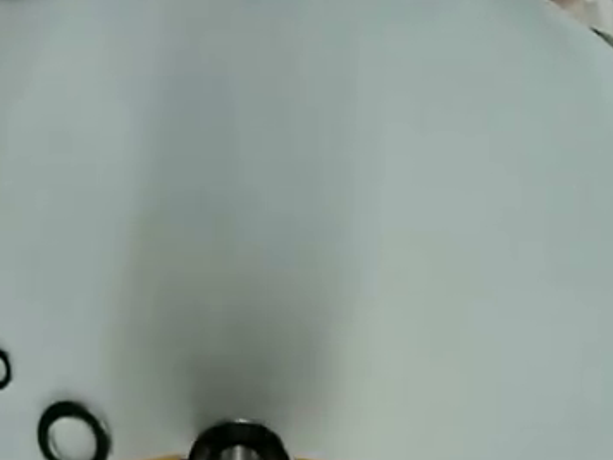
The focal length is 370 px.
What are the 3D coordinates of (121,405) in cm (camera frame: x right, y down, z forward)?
(-6.9, 6.6, 11.4)

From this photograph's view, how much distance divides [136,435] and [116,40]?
0.637ft

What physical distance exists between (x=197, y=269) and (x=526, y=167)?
0.603 ft

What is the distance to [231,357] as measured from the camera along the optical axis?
12.7cm

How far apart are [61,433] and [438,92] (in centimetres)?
24.4

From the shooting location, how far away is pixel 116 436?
4.33 inches

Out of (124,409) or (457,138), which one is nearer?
(124,409)

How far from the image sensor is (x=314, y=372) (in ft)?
0.43

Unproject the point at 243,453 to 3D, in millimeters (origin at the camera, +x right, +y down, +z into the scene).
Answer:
(-18, 71, 99)

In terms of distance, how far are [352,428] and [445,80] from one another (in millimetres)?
183

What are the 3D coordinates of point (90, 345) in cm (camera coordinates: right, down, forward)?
(-8.3, 4.3, 11.8)

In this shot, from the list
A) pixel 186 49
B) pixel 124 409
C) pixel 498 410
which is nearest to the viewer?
pixel 124 409

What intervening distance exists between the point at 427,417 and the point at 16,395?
0.18 meters

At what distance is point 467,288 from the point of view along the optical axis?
0.15 m

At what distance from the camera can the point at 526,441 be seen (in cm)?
14.1

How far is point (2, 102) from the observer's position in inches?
5.54

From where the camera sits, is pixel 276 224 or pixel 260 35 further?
pixel 260 35

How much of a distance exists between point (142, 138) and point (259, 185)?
0.183 feet

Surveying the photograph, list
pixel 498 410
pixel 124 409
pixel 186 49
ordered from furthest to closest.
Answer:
1. pixel 186 49
2. pixel 498 410
3. pixel 124 409

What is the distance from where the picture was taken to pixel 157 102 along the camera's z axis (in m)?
0.15

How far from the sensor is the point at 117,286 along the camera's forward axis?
12.7 centimetres

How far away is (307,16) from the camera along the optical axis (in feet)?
0.60
